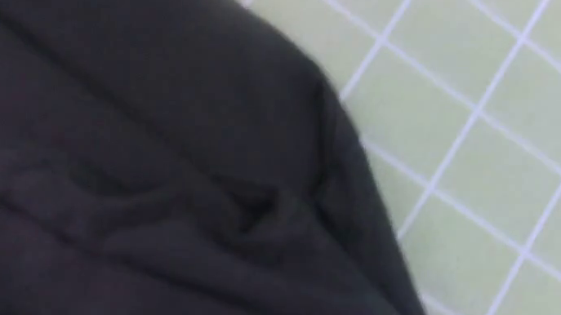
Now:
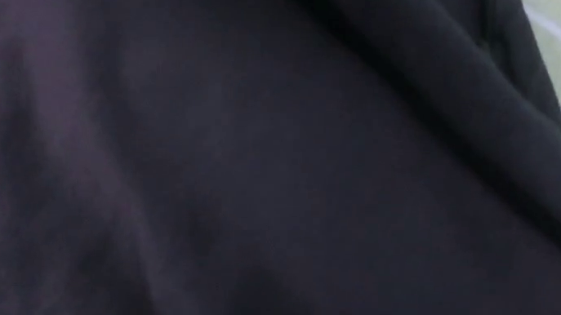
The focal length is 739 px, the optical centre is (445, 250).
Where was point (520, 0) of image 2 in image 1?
[357, 127]
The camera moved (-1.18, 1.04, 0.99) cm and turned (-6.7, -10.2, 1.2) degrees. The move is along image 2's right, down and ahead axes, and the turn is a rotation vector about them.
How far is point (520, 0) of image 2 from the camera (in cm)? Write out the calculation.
In image 1: (357, 127)
Lens distortion: small
With the camera's turn undone = (357, 127) rotated by (6.7, 10.2, -1.2) degrees = (485, 37)
Disparity in y = 37 - 0 = 37 px
Pixels from centre = 37 - 250 = -213 px
Depth = (focal length * move down - pixels from centre * move ahead) / disparity = (739 * 1.04 - (-213) * 0.99) / 37 = (768.56 - (-210.87)) / 37 = 979.43 / 37 = 26.5 cm
